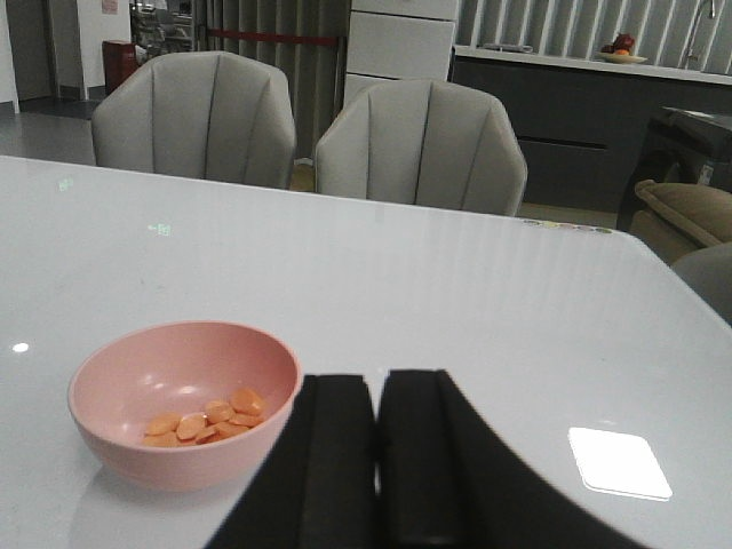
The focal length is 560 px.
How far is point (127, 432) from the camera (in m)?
0.367
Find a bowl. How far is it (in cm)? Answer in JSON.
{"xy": [176, 366], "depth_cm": 40.5}
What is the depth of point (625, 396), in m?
0.478
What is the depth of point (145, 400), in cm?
38.9
